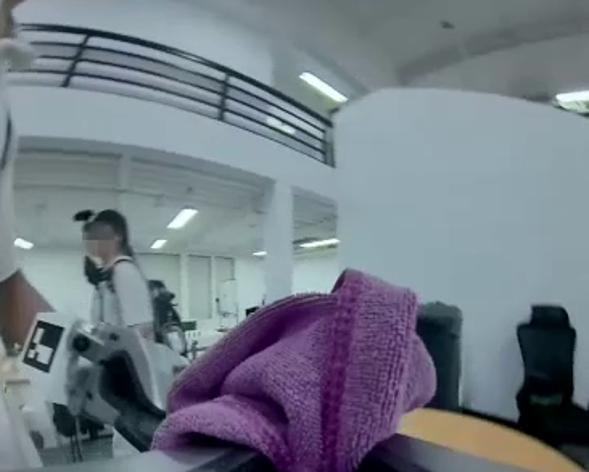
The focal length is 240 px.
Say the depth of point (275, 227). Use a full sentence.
From the lens, point (275, 227) is about 262.0 cm away.

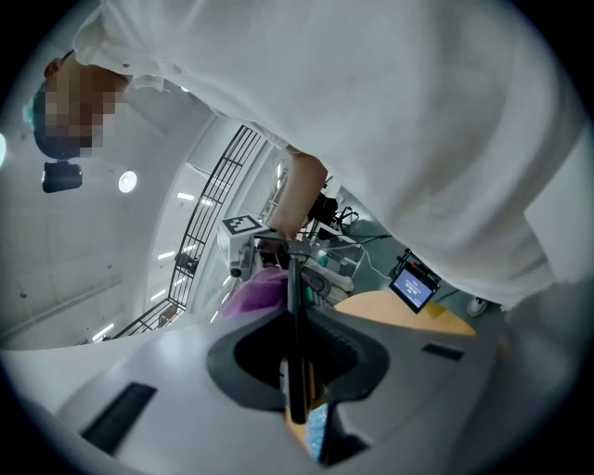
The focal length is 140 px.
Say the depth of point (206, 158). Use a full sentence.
From the lens, point (206, 158) is about 377.9 cm away.

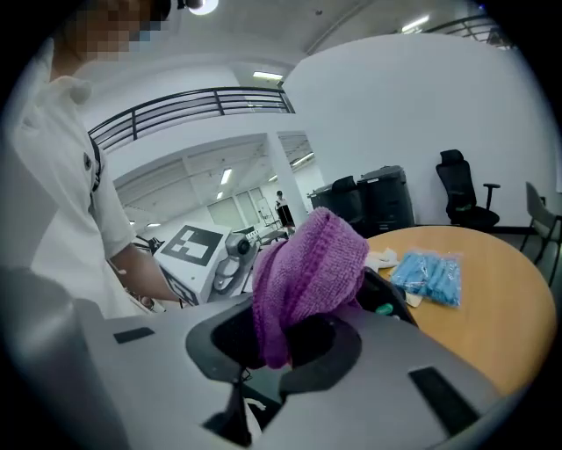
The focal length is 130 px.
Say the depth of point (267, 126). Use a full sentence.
From the lens, point (267, 126) is about 210.4 cm away.

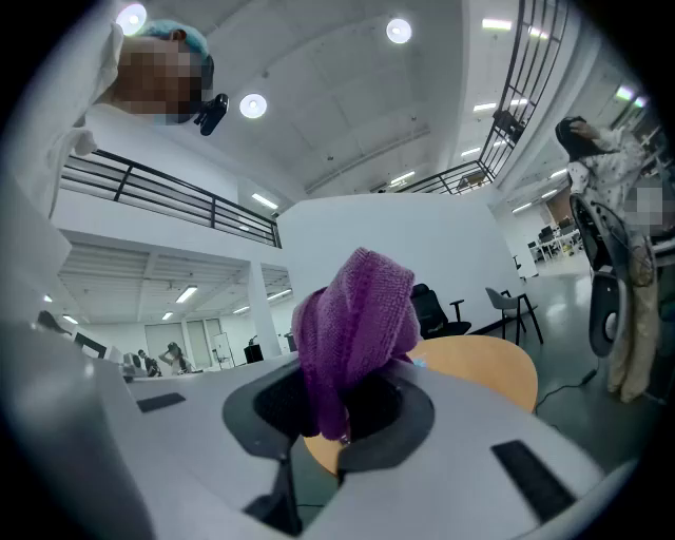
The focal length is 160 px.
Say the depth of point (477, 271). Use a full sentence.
From the lens, point (477, 271) is about 199.3 cm away.

